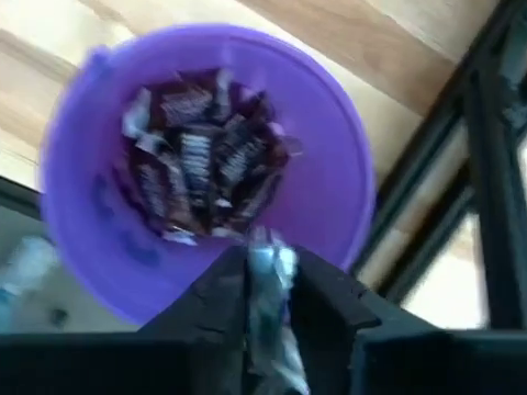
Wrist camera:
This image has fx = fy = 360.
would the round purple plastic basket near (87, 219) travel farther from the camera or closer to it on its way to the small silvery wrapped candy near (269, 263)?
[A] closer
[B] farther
[A] closer
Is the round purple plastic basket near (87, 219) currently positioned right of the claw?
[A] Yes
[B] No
[B] No
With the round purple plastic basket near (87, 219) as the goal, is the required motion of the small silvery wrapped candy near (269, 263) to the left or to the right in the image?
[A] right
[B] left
[B] left
